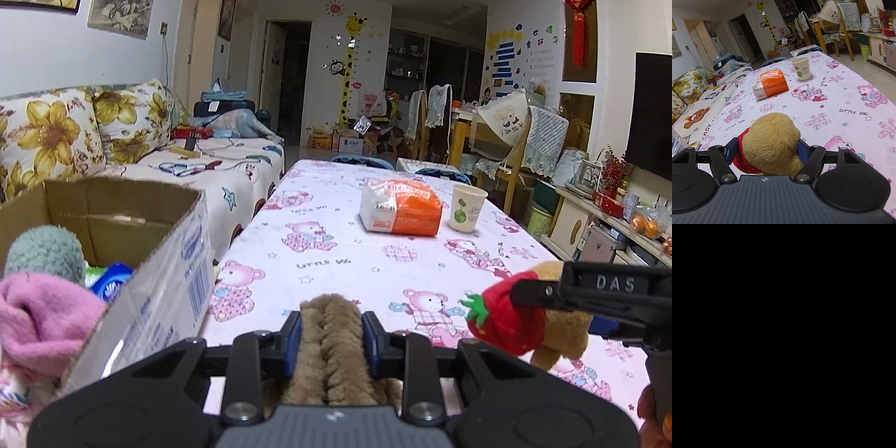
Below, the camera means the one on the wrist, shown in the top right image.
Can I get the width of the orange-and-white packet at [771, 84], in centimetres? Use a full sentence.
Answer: For the orange-and-white packet at [771, 84], the width is 9.9 cm.
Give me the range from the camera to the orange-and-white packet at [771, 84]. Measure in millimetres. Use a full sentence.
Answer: The distance from the camera to the orange-and-white packet at [771, 84] is 358 mm.
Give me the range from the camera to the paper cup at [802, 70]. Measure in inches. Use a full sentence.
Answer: In this image, the depth of the paper cup at [802, 70] is roughly 14.3 in.
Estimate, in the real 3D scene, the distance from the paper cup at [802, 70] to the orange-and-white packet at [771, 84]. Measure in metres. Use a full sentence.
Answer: The direct distance between the paper cup at [802, 70] and the orange-and-white packet at [771, 84] works out to 0.105 m.
